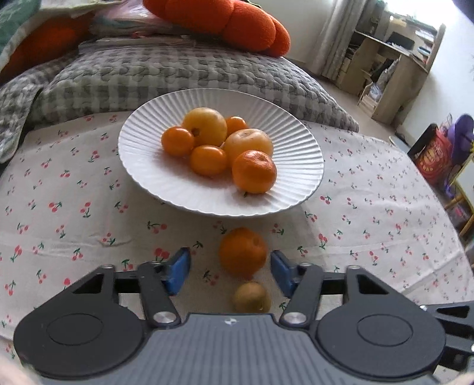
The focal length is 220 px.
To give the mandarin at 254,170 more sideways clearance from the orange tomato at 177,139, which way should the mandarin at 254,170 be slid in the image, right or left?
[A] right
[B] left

[A] right

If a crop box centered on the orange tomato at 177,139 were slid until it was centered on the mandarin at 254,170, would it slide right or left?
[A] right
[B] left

[A] right

